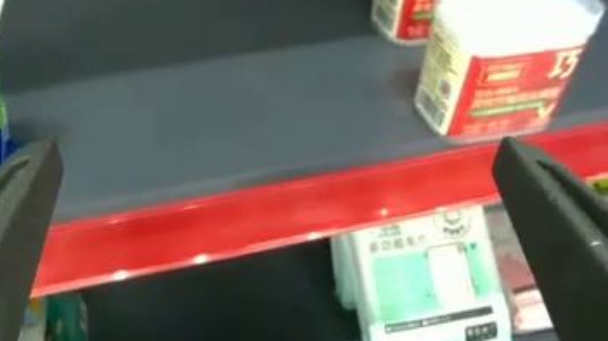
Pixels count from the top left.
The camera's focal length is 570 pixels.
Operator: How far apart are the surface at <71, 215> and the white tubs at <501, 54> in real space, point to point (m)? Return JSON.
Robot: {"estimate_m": 0.250}
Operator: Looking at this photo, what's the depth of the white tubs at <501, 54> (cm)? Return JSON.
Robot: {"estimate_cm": 32.6}
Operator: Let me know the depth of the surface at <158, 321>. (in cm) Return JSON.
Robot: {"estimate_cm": 70.7}
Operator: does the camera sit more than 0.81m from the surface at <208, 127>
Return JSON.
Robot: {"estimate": false}
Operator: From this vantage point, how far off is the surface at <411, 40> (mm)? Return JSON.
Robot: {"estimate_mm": 454}
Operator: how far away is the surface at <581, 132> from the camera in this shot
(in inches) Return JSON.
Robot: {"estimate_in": 15.0}
